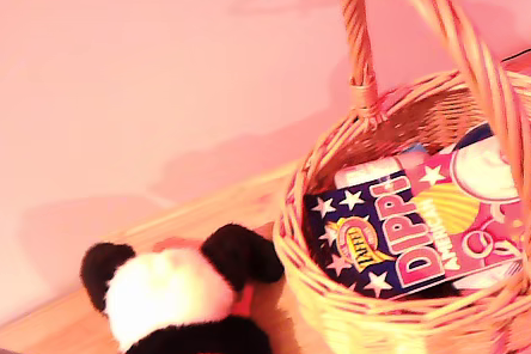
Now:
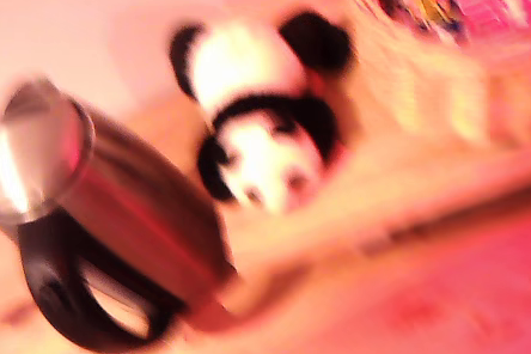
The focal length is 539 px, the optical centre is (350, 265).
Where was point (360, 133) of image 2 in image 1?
[296, 352]
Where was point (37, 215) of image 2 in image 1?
out of view
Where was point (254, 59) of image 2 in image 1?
[174, 288]
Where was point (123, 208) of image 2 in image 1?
out of view
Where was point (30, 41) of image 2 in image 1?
out of view
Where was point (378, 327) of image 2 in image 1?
out of view
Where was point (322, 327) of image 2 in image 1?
out of view
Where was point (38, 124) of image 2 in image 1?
out of view
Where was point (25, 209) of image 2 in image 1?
out of view
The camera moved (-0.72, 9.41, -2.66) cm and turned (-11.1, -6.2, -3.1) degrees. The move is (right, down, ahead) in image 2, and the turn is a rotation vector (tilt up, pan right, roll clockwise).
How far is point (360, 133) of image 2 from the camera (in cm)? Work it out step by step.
Same point in image 1: (296, 352)
Lens distortion: small
Without the rotation = (296, 352) rotated by (11.1, 6.2, 3.1) degrees = (353, 245)
Shift in y = 245 - 133 = 112 px
Pixels from centre = 245 - 265 = -20 px
Depth = (focal length · move down - pixels from centre · move ahead) / shift = (539 · 9.41 - (-20) · (-2.66)) / 112 = (5071.99 - 53.2) / 112 = 5018.79 / 112 = 44.8 cm
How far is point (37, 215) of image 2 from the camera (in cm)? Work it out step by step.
Same point in image 1: out of view, so can't triangulate
Depth ≈ 38.5 cm
